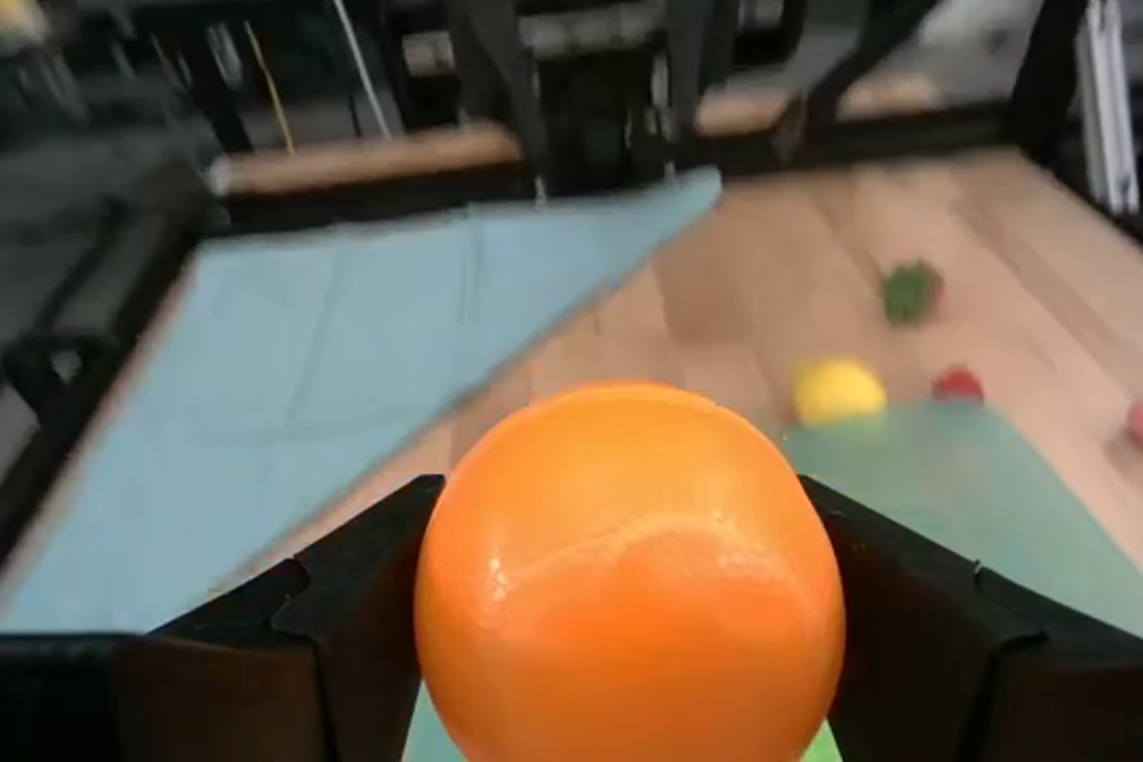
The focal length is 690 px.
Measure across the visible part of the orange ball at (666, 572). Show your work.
Real size ≈ 4.7 cm
Opposite edges: (420, 572), (837, 572)
Apparent size = 837 − 420 = 417 px
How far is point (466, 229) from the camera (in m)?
0.563
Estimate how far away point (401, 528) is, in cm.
8.4
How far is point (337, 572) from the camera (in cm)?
7.1
